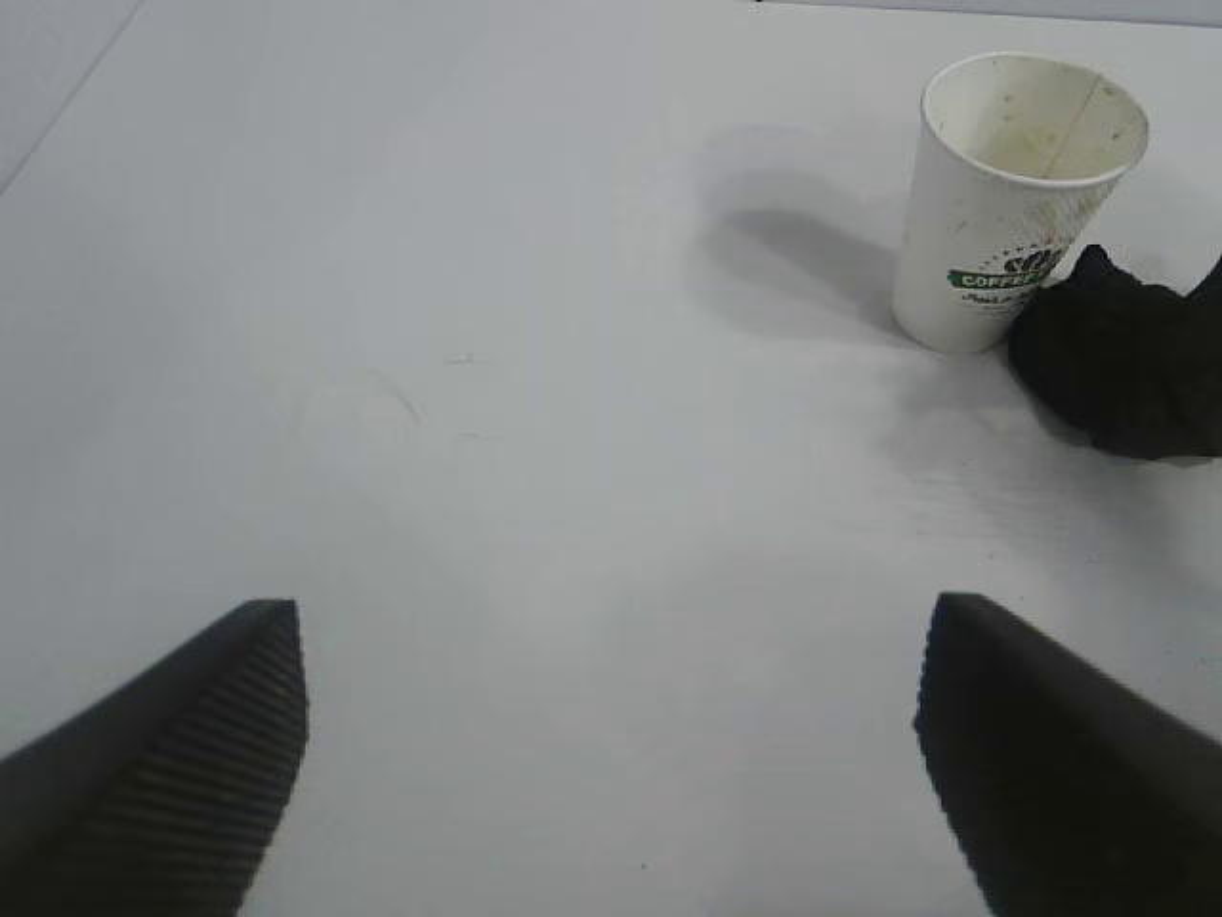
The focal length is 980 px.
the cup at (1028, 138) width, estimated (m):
0.08
